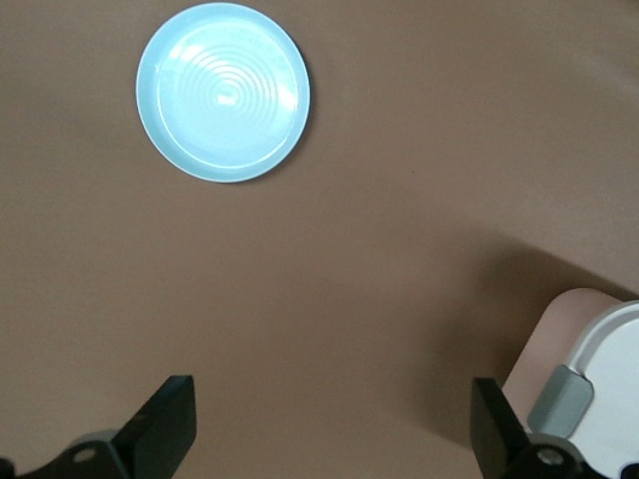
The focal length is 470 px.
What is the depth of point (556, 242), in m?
0.536
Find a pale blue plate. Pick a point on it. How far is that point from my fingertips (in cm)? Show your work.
Where the fingertips would meet: at (332, 403), depth: about 16.4 cm
Pale blue plate: at (222, 91), depth: about 50.5 cm
Forward = object depth - fingertip depth = 50.5 - 16.4 = 34.1 cm
Right of the fingertips: about -14.1 cm
Down from the fingertips: about -20.8 cm
Distance = sqrt(forward^2 + right^2 + down^2) = sqrt(34.1^2 + (-14.1)^2 + (-20.8)^2) = 42.4 cm
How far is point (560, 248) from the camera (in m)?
0.537
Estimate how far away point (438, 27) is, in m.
0.502
